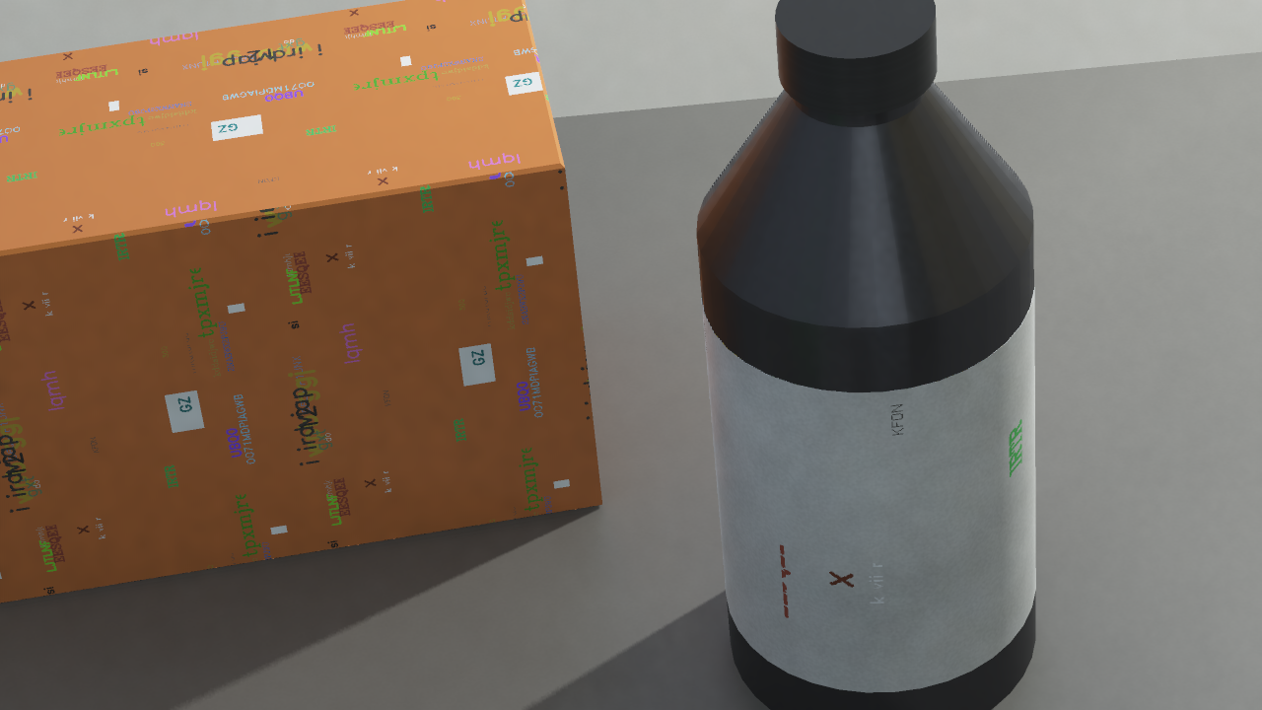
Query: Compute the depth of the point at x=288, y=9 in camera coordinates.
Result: 44.8 inches.
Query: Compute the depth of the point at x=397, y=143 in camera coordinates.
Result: 29.3 inches.
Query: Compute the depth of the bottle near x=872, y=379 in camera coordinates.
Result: 26.3 inches.
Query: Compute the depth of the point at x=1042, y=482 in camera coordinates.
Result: 31.1 inches.
